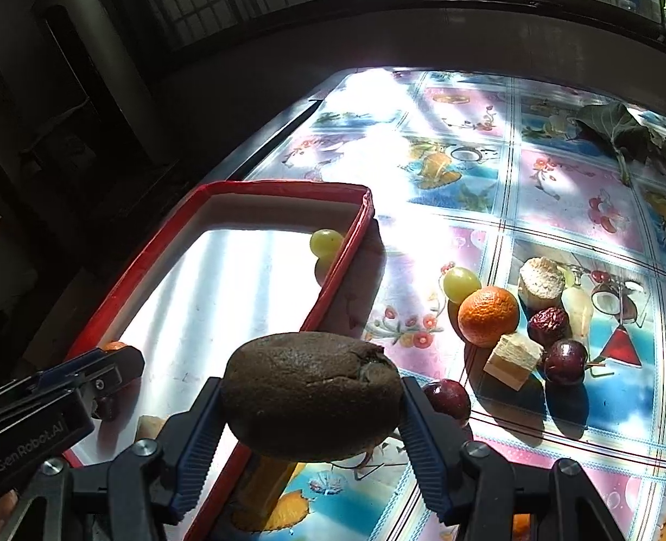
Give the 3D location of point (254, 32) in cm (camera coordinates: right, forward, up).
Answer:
(-33.5, 123.2, 111.5)

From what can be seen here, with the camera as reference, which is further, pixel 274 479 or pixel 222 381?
pixel 274 479

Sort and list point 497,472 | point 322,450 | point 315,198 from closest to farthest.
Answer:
point 497,472 → point 322,450 → point 315,198

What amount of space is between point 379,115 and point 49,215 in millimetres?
1711

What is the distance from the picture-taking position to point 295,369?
0.330ft

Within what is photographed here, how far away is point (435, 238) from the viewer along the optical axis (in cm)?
25.0

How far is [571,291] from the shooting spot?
0.187m

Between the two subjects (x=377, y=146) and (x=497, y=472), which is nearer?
(x=497, y=472)

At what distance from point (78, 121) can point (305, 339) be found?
176.1 cm

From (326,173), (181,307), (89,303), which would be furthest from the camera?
(89,303)

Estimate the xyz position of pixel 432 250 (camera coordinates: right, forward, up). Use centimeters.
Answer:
(7.5, 24.3, 1.6)

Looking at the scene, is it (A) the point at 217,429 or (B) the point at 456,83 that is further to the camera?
(B) the point at 456,83

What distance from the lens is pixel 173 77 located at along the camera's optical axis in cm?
151.3

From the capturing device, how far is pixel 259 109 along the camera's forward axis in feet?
4.974

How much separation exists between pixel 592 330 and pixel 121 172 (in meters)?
1.862

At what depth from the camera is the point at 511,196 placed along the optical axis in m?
0.260

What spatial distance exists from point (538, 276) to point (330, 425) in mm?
162

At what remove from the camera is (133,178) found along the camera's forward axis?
1.403 meters

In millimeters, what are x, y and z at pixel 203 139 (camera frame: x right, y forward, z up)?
(-748, 1773, 796)

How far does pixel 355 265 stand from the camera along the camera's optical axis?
252 millimetres

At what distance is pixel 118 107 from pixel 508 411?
189.8cm

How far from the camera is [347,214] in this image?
0.932ft

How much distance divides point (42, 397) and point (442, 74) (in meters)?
0.602
